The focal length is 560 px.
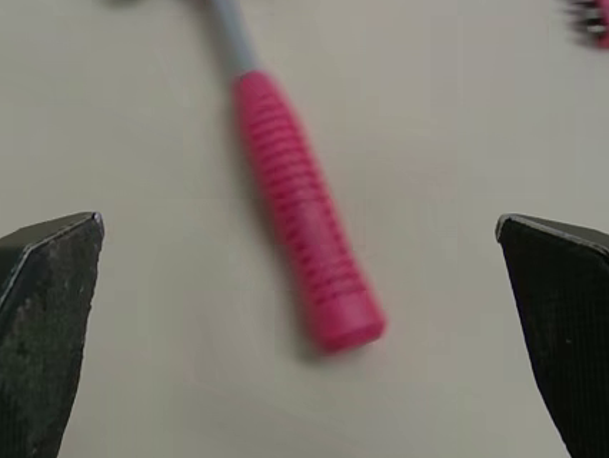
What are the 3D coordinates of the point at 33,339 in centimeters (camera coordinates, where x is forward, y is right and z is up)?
(6.6, -3.3, -1.3)

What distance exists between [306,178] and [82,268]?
0.115 m

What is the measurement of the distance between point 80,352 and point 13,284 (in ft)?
0.085

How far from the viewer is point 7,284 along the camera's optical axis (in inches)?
2.46

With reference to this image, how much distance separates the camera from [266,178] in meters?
0.195

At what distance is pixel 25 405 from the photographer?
2.48 inches

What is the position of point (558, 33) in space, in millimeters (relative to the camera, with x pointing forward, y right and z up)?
(267, 115, 88)

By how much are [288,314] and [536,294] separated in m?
0.102

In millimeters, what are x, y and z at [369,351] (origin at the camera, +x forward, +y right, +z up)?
(172, 20, -38)

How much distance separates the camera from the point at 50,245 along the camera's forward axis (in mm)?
74

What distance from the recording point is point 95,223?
0.095m

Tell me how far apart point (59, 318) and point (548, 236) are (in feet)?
0.234

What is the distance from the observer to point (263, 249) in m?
0.191

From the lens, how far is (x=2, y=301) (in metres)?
0.060

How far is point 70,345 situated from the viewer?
0.079 meters

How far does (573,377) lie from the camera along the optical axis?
0.076 metres
